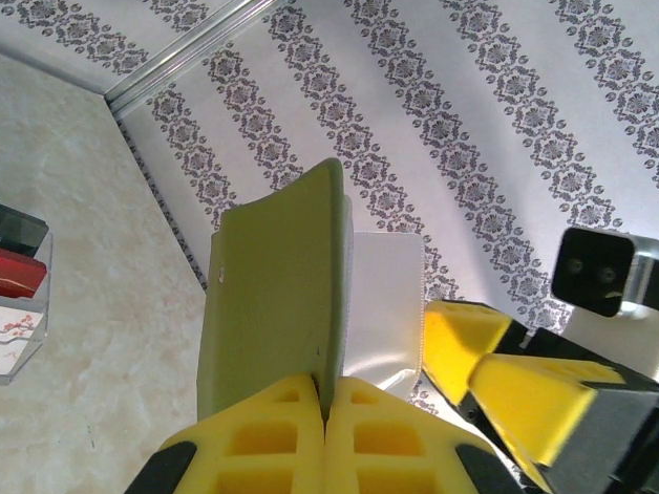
How far is pixel (452, 313) from where the picture was taken in cm? A rough figure will do. Don't use digits.
Twenty-one centimetres
Where along the depth axis is pixel (503, 55), counting from the camera in cm? A rough figure will do. Don't use digits.
Sixty-seven centimetres
How far from the camera would you say pixel (631, 263) is in cm? A rough figure will do. Don't use digits.
Twenty centimetres
what depth is pixel (209, 206) at
Give it in cm. A rough figure will do. Don't use digits.
Seventy-seven centimetres
how much farther is pixel (174, 316) compared to pixel (289, 308)
Give it in cm. A rough figure will do. Don't use digits.
Forty-eight centimetres
Report the depth value at pixel (247, 403). Give it in cm. A rough figure will do. Don't use digits.
Eight centimetres
Length of the straight line joining pixel (503, 55) and pixel (289, 308) in cm? A rough figure will do. Don't use digits.
Seventy-one centimetres
